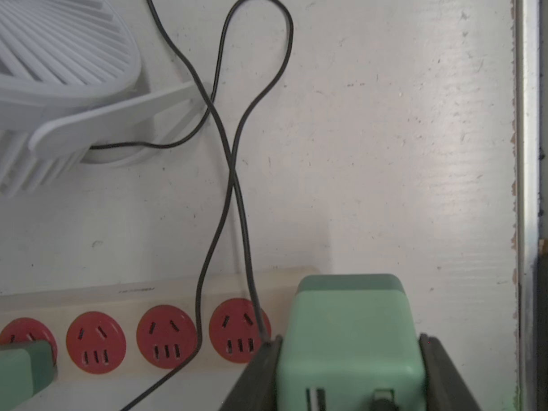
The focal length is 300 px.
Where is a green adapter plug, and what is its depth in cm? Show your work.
Location: (350, 361)
Opposite edges: (280, 352), (420, 352)
Size in the image = 420 − 280 = 140 px
Real size ≈ 3.5 cm
Distance = focal length × real size ÷ size in the image = 300 × 3.5 ÷ 140 = 7.5 cm
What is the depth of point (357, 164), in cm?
19.2
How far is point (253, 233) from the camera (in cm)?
20.0
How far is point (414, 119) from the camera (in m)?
0.187
